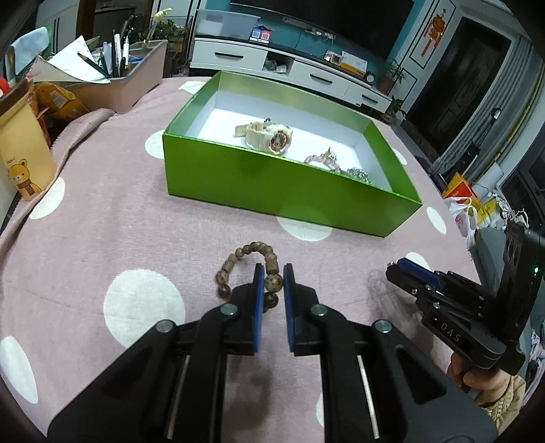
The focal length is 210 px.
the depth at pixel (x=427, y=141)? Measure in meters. 2.020 meters
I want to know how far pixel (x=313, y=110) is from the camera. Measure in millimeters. 315 millimeters
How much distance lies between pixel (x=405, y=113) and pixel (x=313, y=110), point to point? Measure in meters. 2.796 meters
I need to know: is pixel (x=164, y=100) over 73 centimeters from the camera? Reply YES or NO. NO
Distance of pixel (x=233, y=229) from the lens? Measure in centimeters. 19.5 centimeters
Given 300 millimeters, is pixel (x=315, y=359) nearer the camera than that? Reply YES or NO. YES
